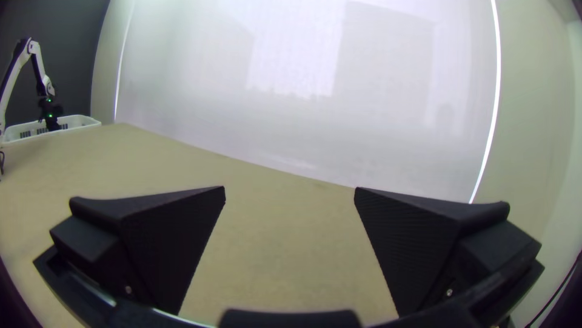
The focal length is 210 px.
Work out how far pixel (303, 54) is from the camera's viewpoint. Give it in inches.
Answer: around 24.8 in
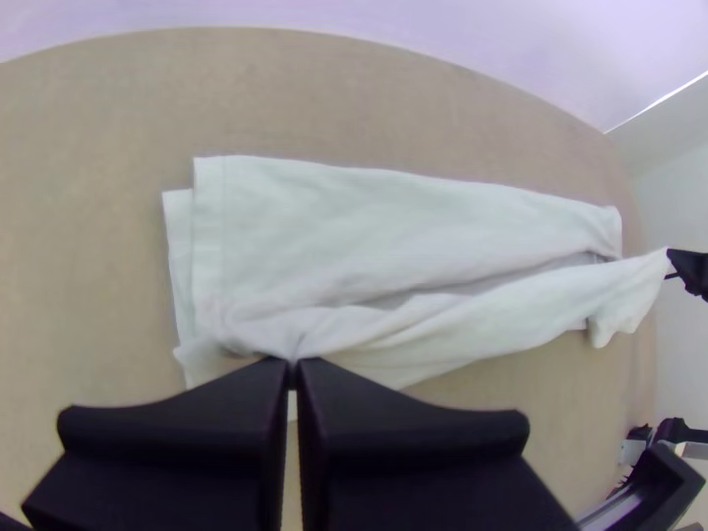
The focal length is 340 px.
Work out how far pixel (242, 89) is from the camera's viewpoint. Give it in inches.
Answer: around 9.9 in
